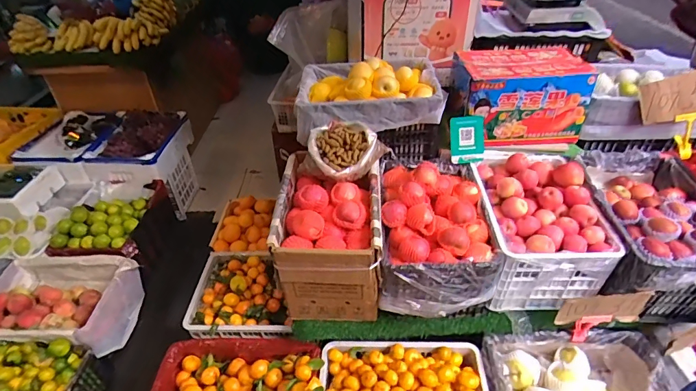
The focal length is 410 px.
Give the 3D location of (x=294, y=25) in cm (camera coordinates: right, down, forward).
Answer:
(-22.8, -72.0, 171.5)

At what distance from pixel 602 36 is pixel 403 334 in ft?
6.32

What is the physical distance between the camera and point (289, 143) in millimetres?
2002

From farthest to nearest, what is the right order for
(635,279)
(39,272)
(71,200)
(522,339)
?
(71,200), (39,272), (522,339), (635,279)

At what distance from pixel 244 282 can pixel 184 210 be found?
3.692 feet

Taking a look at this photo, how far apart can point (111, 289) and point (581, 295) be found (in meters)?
1.67

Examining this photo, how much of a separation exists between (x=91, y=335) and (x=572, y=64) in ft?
6.76

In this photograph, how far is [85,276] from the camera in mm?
1702

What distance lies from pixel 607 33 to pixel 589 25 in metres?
0.10

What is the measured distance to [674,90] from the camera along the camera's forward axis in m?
1.36

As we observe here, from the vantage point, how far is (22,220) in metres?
1.72

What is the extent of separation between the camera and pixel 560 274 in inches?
47.35

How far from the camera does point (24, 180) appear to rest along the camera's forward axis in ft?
6.47

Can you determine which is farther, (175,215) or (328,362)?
(175,215)

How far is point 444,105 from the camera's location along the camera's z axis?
148.4cm

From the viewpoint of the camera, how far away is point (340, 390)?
121.0cm

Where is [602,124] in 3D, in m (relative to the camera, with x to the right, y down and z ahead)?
(0.963, -0.268, 1.534)

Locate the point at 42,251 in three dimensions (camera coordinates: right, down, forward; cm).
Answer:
(-131.2, 24.0, 174.3)

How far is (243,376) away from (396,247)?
0.66 metres

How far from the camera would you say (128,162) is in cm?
210.4

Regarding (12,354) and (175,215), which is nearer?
(12,354)

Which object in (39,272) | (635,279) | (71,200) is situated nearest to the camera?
(635,279)

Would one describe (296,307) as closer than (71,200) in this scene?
Yes
